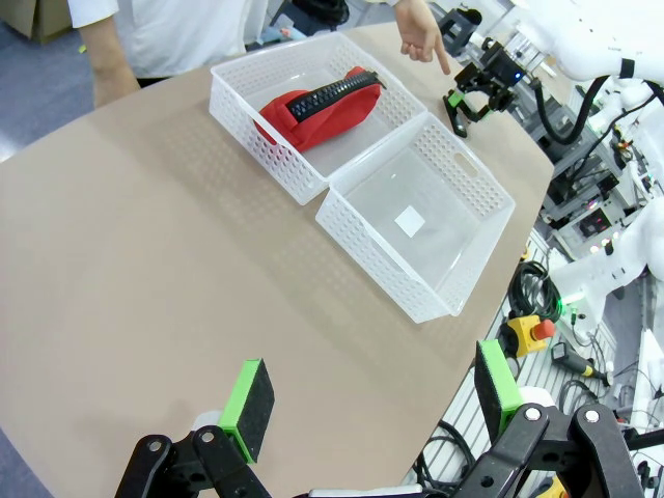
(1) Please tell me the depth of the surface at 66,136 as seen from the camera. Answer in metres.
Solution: 0.374 metres
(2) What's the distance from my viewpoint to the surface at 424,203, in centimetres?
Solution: 58.5 centimetres
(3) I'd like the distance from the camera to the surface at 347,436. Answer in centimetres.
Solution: 37.6 centimetres
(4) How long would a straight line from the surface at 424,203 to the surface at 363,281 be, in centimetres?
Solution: 19.4 centimetres
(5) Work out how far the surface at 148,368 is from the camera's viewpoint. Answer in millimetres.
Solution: 321 millimetres
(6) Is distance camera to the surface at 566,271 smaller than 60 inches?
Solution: Yes
